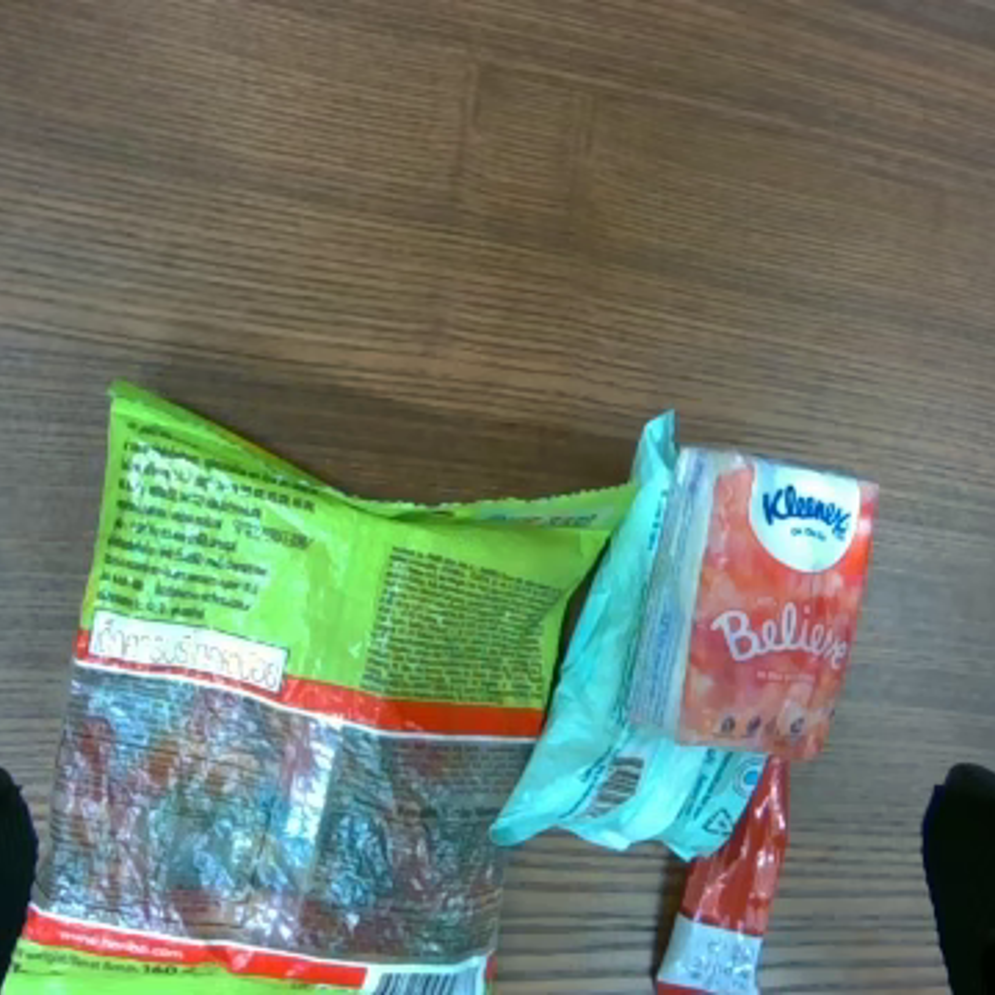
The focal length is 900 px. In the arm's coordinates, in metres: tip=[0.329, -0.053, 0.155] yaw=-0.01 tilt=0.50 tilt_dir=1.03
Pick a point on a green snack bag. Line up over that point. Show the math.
Green snack bag: pixel (319, 634)
Where the gripper would land: (336, 612)
Gap right in the image ≈ -0.004 m
Gap up in the image ≈ -0.006 m
Image right, in the arm's axes = (cos(yaw), sin(yaw)) = (cos(-0.01), sin(-0.01)) = (1.000, -0.010)
Image up, in the arm's axes = (-sin(yaw), cos(yaw)) = (0.010, 1.000)
Move = gap right × image right + gap up × image up = -0.004 × (1.000, -0.010) + (-0.006) × (0.010, 1.000) = (-0.004, -0.006) m
New position = tip + move = (0.329, -0.053) + (-0.004, -0.006) = (0.325, -0.059) m
Length of the move = √((-0.004)² + (-0.006)²) = 0.007 m
Lined up already (within 0.02 m)? 0.007 < 0.02, so yes
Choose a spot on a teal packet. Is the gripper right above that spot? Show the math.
Teal packet: pixel (620, 786)
Where the gripper would land: (336, 612)
Gap right in the image ≈ 0.078 m
Gap up in the image ≈ -0.050 m
Image right, in the arm's axes = (cos(yaw), sin(yaw)) = (cos(-0.01), sin(-0.01)) = (1.000, -0.010)
Image up, in the arm's axes = (-sin(yaw), cos(yaw)) = (0.010, 1.000)
Move = gap right × image right + gap up × image up = 0.078 × (1.000, -0.010) + (-0.050) × (0.010, 1.000) = (0.077, -0.051) m
New position = tip + move = (0.329, -0.053) + (0.077, -0.051) = (0.406, -0.104) m
Length of the move = √(0.077² + (-0.051)²) = 0.092 m
Lined up (within 0.02 m)? 0.092 ≥ 0.02, so no
